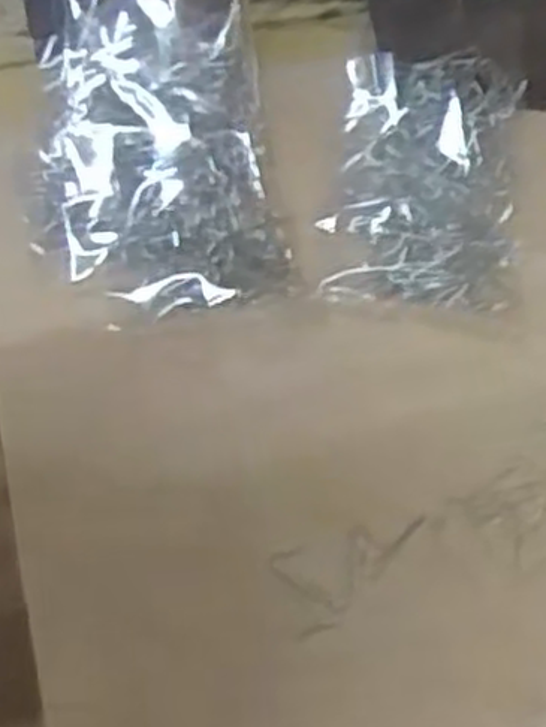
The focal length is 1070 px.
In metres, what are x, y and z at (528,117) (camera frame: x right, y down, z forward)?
(0.132, -0.127, 0.547)

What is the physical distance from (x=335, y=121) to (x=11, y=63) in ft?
0.582

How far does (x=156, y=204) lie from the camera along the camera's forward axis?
48.0 cm

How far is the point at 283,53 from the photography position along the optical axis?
0.580 meters

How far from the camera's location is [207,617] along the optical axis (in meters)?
0.403

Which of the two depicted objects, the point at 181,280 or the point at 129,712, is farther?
the point at 181,280

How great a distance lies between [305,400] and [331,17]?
25.7 centimetres

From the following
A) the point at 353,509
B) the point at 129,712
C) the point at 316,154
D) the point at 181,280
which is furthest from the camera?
the point at 316,154

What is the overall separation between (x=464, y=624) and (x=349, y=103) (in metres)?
0.259

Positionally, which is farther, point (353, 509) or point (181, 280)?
point (181, 280)

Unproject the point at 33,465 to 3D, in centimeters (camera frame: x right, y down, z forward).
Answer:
(-9.6, 4.1, 43.1)

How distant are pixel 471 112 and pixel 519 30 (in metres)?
0.046

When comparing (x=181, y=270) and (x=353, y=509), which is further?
(x=181, y=270)

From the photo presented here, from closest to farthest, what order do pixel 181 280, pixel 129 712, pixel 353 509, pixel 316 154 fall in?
pixel 129 712
pixel 353 509
pixel 181 280
pixel 316 154

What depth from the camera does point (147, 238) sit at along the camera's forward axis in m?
0.479

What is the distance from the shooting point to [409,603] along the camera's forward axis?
1.344 ft

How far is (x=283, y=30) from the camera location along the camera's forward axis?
590mm

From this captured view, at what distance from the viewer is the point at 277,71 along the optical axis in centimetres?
57.0

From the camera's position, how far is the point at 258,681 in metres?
0.391

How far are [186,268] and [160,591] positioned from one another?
5.59 inches

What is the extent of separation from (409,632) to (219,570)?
73 millimetres

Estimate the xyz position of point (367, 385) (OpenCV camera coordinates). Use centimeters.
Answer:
(3.9, 0.9, 45.3)

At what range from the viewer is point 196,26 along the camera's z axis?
0.510 metres
